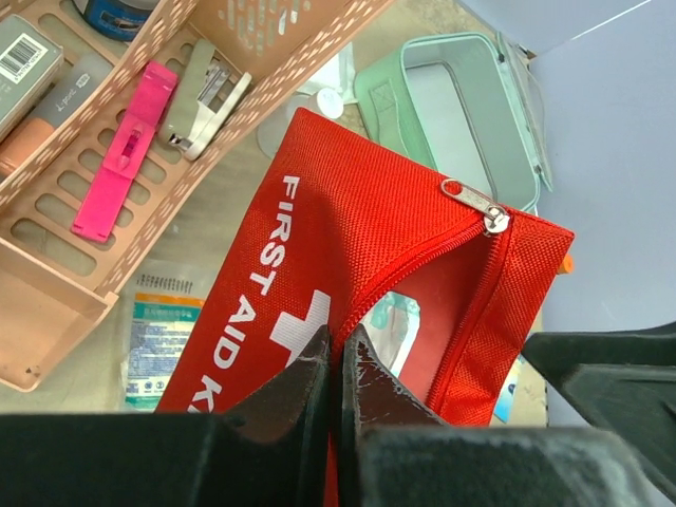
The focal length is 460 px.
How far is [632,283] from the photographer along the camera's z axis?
2.302 feet

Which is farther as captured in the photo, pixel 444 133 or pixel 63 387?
pixel 444 133

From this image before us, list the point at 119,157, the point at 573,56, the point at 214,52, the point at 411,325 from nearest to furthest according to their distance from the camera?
the point at 411,325 < the point at 119,157 < the point at 214,52 < the point at 573,56

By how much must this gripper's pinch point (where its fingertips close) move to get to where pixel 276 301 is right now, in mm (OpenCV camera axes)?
(-26, -8, 27)

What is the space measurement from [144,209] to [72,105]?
90mm

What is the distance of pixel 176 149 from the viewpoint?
40.7 centimetres

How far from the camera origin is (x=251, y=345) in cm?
17.7

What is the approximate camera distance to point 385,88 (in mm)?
520

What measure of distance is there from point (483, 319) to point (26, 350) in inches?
12.24

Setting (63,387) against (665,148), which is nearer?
(63,387)

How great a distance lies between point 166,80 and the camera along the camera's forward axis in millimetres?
393

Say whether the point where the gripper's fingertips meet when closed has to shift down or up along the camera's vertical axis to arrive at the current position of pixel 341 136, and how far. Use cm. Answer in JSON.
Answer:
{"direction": "up", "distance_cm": 7.7}

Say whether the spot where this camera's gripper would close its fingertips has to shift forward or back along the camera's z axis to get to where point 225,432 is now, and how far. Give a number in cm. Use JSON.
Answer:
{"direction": "back", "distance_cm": 10.8}

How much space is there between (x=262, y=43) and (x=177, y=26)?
0.069m

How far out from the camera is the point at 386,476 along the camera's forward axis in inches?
1.24

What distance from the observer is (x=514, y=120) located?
25.24 inches

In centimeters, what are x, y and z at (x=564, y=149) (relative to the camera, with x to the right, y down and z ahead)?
(43.2, -19.8, 83.6)

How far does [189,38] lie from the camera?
420mm

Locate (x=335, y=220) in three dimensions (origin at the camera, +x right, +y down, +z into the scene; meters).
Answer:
(-0.001, -0.012, 0.160)

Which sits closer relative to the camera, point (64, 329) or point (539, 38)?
point (64, 329)

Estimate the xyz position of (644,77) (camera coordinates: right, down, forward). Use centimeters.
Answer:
(52.6, -30.2, 74.0)

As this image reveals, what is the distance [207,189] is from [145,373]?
6.62 inches

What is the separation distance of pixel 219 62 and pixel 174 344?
25.2 cm

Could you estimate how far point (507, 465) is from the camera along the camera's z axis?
3.2cm

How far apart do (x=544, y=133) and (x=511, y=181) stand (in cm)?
27.2

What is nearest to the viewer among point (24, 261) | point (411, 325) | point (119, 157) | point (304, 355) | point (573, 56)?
point (304, 355)

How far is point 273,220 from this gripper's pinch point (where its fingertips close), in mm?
64
